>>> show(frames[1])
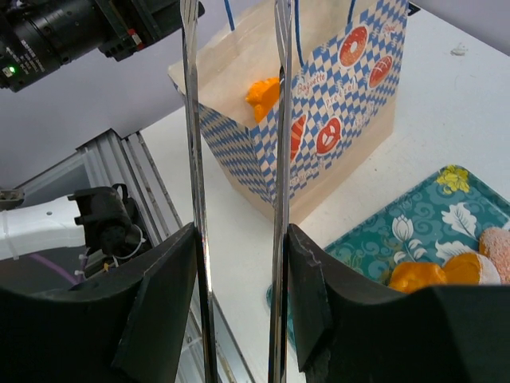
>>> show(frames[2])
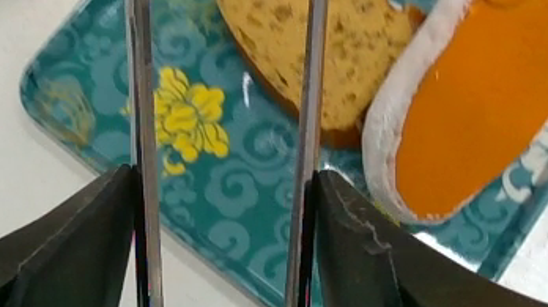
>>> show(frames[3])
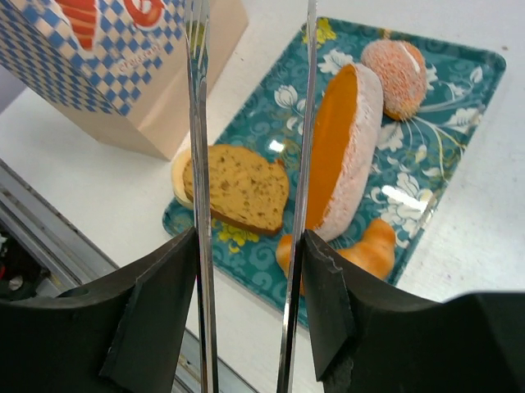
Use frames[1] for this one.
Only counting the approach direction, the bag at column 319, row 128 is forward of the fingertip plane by 22.5 cm.
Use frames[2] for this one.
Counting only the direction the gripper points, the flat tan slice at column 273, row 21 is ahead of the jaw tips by 16.2 cm.
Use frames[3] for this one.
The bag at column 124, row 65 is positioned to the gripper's left.
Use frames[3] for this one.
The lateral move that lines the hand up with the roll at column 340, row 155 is 7.8 cm right.
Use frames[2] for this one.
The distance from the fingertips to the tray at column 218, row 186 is 18.0 cm.
